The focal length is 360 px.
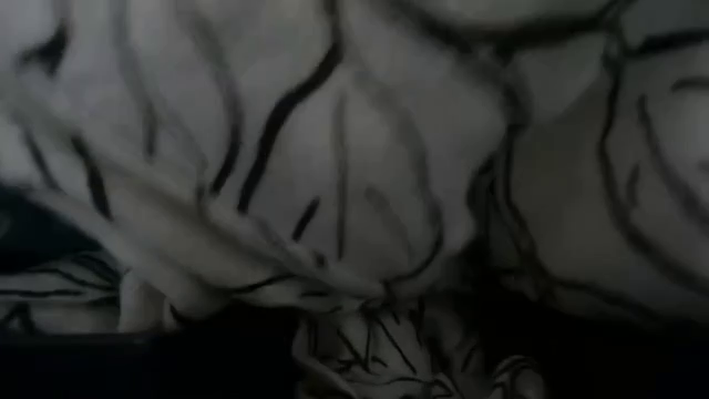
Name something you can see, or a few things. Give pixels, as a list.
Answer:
- white-and-grey patterned cloth [334, 145]

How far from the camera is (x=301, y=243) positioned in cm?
7.2

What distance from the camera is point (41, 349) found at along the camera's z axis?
0.035m
